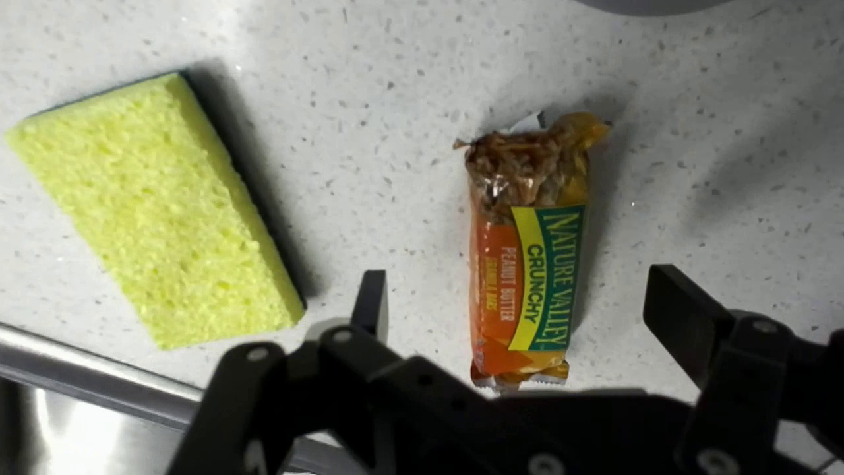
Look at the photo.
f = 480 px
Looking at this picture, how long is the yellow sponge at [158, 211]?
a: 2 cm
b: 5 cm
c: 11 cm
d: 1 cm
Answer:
c: 11 cm
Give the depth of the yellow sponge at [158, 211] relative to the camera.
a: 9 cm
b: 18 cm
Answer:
b: 18 cm
